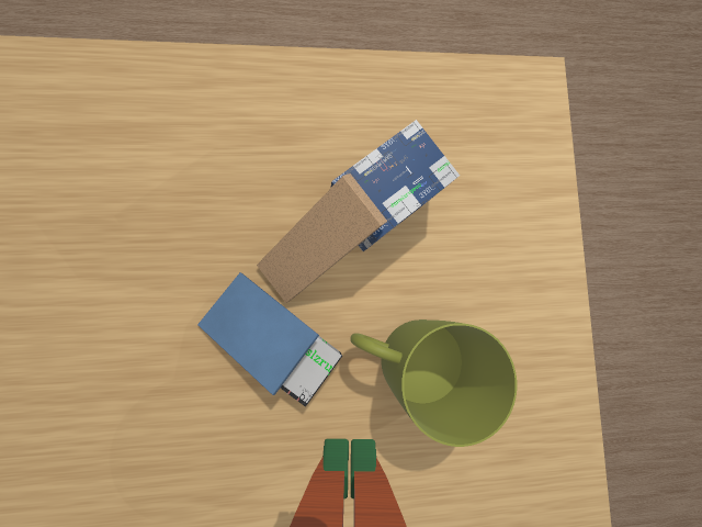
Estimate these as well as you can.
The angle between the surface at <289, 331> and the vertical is 69°.
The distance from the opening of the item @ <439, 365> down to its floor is 9.2 cm.
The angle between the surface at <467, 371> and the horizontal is 87°.
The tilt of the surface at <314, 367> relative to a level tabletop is 0°.
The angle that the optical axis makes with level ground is 82°.
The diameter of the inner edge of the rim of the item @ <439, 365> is 9.0 cm.
